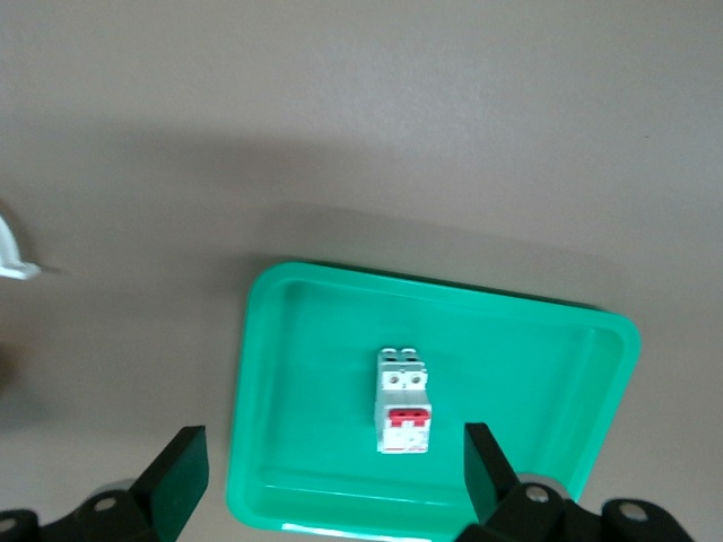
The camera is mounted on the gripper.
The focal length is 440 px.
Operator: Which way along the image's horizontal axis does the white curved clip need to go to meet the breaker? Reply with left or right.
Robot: right
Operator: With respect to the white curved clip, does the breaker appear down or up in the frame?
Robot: down
